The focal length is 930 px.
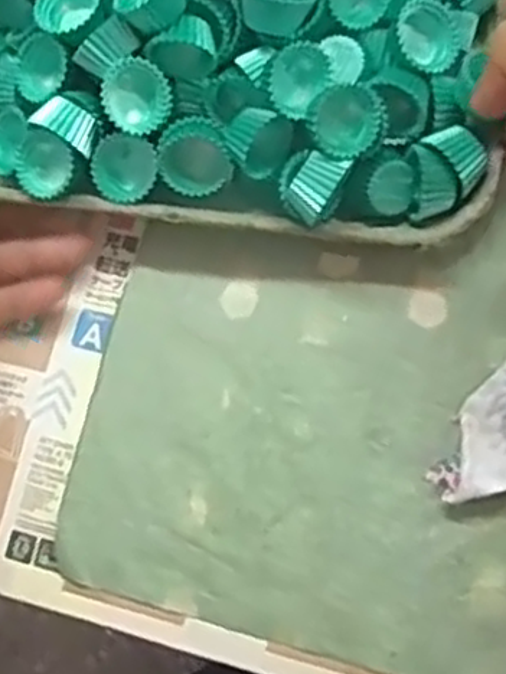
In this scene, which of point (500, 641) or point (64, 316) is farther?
point (64, 316)

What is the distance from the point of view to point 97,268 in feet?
1.51

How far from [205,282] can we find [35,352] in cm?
9.1

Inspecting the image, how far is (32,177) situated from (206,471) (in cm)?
16.1

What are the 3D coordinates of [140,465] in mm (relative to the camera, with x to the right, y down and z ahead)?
(-52, 59, 431)

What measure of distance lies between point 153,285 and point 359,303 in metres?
0.10

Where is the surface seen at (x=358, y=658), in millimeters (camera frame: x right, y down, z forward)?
(43, 133, 400)

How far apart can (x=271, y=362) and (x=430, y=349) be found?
7.3 cm

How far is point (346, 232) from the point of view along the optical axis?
42.5cm

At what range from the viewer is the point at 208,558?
0.42 metres

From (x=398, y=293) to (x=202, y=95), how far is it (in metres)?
0.13

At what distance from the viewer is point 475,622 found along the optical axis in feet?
1.31

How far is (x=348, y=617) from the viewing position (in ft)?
1.33

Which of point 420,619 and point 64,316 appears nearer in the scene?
point 420,619

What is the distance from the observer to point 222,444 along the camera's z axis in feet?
1.41

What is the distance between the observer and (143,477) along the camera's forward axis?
43.0 cm

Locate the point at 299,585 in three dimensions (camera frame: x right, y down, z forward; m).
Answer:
(0.019, 0.106, 0.411)

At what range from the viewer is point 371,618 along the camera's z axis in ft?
1.32

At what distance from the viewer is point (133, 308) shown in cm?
45.0

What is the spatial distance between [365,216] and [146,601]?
0.655ft
